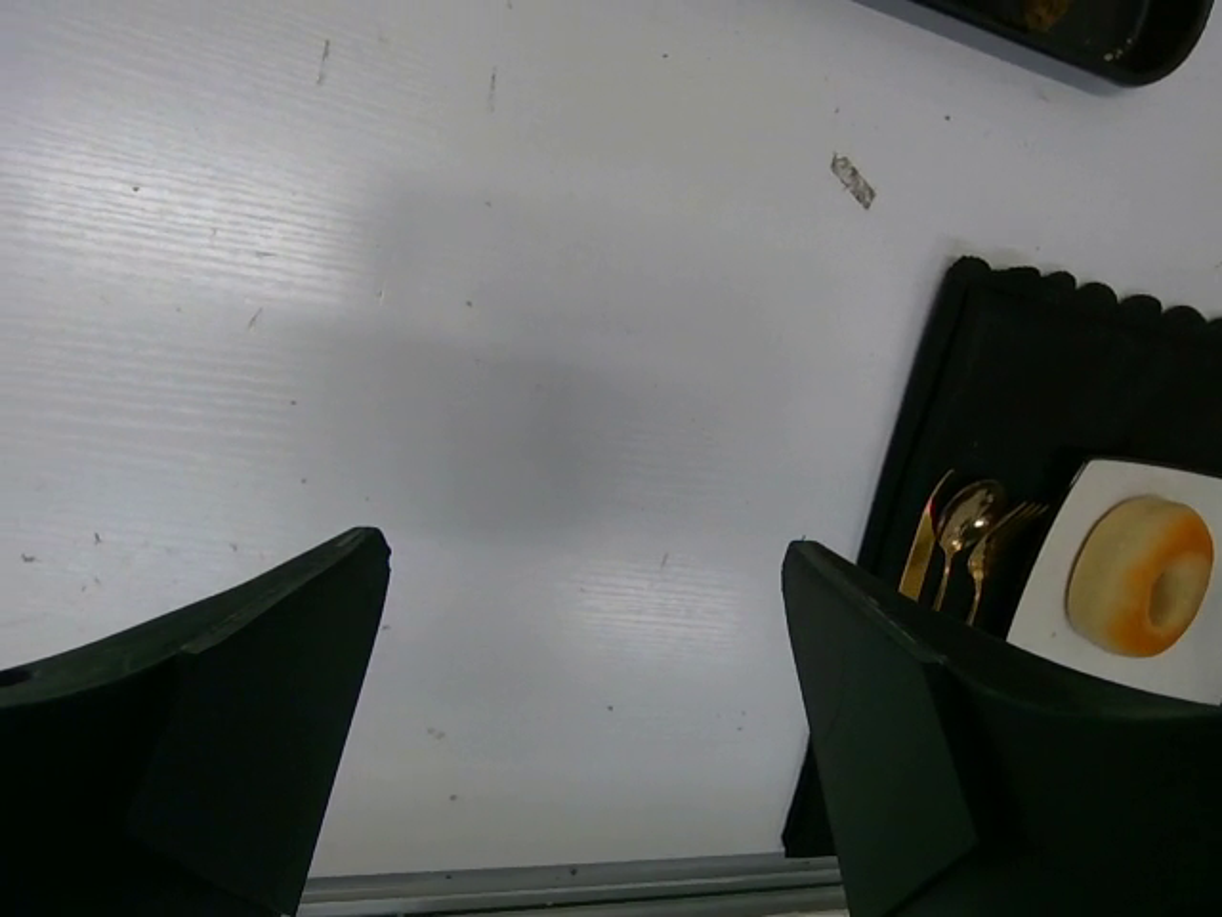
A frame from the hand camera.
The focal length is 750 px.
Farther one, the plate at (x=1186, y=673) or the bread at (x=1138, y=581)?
the plate
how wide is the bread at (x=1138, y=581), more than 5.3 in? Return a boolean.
false
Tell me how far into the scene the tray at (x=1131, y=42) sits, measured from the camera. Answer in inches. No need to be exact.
15 in
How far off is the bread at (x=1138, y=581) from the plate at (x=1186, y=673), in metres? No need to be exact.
0.14 m
